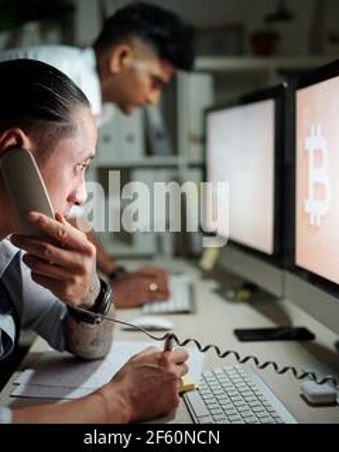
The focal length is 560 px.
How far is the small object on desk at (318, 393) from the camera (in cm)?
83.0
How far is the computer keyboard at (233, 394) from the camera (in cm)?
81.7
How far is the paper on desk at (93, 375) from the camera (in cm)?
96.6
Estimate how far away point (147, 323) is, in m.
1.24
